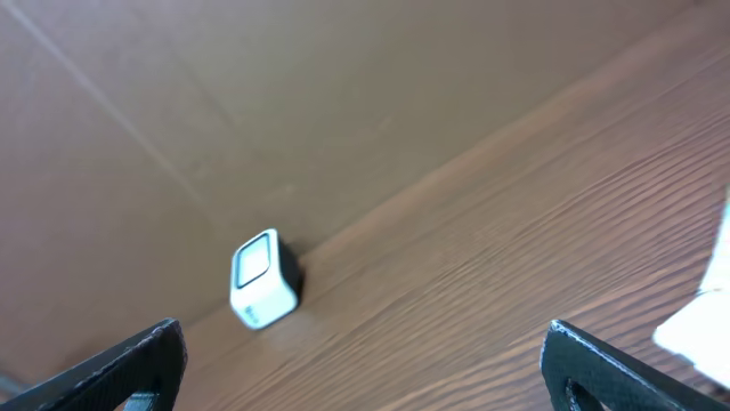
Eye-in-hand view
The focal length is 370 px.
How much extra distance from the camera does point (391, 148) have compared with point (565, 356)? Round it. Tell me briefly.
Around 0.53 metres, I think.
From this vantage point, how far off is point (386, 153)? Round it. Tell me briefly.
Approximately 0.62 metres.
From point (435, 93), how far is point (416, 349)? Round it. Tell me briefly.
0.39 metres
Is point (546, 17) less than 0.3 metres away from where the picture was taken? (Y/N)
N
